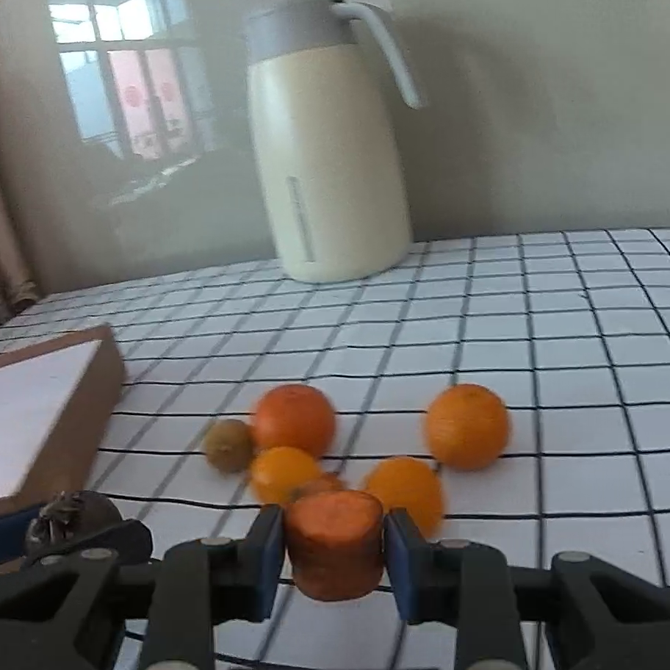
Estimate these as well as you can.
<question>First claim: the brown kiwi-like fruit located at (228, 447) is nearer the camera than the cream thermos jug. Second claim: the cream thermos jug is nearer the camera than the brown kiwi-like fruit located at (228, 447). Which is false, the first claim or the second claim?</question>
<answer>the second claim</answer>
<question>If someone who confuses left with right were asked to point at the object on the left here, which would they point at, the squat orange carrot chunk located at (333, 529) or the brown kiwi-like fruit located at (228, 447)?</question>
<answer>the squat orange carrot chunk</answer>
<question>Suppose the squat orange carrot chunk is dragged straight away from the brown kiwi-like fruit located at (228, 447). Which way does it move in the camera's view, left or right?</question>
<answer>right</answer>
